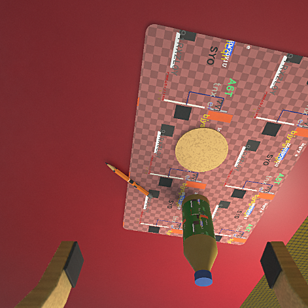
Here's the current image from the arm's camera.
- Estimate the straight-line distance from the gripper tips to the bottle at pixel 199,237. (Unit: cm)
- 31.8cm
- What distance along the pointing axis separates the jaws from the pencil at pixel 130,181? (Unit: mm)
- 294mm
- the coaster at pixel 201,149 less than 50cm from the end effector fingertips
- yep
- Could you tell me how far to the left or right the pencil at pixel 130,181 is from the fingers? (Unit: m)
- 0.084m left
